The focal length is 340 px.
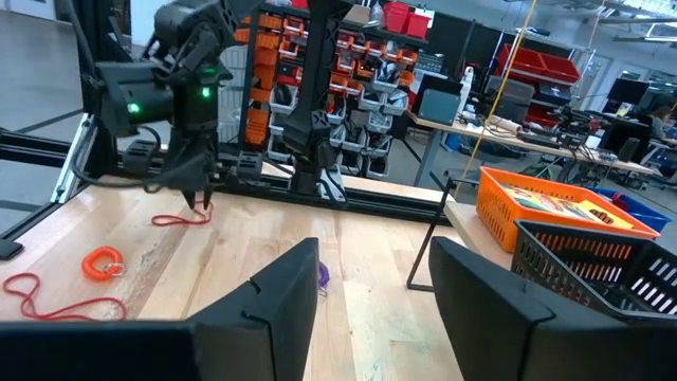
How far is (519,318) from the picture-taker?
0.061 metres

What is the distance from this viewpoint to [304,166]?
0.659 meters

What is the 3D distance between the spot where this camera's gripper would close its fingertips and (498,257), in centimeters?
27.9

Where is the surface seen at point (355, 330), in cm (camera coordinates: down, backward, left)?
(16.5, -41.0, -1.9)

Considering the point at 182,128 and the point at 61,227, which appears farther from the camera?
the point at 61,227

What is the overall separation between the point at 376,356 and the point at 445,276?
33.3 centimetres

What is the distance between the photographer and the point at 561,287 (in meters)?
0.247

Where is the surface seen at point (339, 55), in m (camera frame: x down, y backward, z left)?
(-0.858, -2.139, 0.008)

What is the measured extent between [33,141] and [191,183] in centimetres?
41.8

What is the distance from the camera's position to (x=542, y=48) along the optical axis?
4.672 meters

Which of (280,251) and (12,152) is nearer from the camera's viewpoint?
(280,251)

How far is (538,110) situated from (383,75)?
2.964 metres

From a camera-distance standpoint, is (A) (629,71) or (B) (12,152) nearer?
(B) (12,152)

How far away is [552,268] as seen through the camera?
0.254 meters

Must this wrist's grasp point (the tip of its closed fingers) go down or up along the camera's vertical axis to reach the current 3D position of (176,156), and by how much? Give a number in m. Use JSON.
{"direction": "up", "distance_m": 0.064}

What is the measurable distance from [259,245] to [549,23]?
5557 millimetres

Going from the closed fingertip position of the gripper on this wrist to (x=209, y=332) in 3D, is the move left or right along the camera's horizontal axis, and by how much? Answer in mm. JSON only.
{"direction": "left", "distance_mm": 25}

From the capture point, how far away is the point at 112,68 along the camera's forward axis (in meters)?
0.349

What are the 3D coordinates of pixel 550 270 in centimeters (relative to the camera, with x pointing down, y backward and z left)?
(5.8, -25.7, -15.9)

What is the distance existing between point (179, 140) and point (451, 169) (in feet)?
11.214

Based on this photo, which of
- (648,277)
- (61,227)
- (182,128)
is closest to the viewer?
(648,277)

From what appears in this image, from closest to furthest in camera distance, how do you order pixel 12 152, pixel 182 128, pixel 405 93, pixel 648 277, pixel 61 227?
1. pixel 648 277
2. pixel 182 128
3. pixel 61 227
4. pixel 12 152
5. pixel 405 93

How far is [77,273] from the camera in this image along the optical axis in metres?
0.396

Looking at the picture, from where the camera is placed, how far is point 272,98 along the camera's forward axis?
7.088 feet

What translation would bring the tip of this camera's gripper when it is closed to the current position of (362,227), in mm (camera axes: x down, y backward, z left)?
(45, -531, -30)

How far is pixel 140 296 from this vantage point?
1.267ft

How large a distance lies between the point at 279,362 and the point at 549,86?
5474 millimetres
